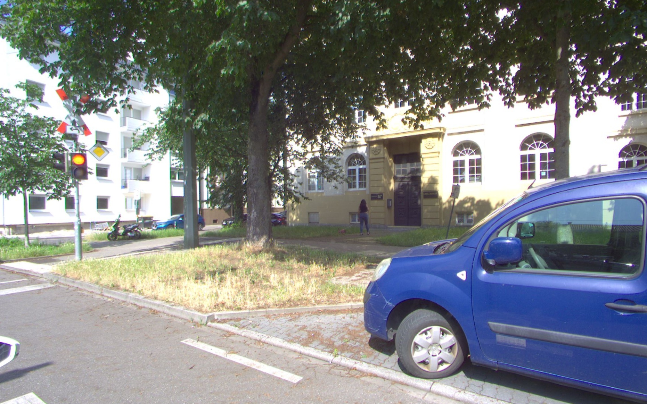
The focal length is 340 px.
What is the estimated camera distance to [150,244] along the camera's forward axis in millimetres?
13985

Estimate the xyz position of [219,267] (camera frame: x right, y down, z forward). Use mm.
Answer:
(-2351, 1417, 7648)

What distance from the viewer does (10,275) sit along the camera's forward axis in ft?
25.8

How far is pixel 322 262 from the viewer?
8.03 meters

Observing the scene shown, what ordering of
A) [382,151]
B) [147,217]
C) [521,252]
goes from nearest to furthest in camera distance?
[521,252] < [382,151] < [147,217]

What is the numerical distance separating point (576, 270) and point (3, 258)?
14201 mm

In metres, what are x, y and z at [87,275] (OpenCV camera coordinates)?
(-4.83, 1.44, 6.91)

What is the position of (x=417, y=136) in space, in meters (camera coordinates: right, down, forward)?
(5.44, -3.63, 19.81)

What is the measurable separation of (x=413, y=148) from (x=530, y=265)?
59.5ft

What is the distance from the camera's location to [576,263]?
3604 mm

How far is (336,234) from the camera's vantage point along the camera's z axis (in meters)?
16.3

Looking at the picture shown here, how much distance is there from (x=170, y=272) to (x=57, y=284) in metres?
2.32

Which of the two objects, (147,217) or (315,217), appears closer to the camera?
(315,217)

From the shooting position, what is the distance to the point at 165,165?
108 feet

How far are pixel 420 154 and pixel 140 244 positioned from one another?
50.6 ft

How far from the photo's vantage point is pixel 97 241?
1800 cm

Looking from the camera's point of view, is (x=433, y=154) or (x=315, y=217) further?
(x=315, y=217)

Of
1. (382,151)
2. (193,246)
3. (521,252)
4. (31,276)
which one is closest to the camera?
(521,252)

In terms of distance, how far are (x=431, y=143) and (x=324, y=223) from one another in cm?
865

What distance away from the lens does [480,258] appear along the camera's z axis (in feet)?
9.01

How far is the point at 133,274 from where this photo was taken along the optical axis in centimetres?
659

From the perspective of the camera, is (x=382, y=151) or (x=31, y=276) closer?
(x=31, y=276)

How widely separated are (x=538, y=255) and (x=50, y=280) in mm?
8900
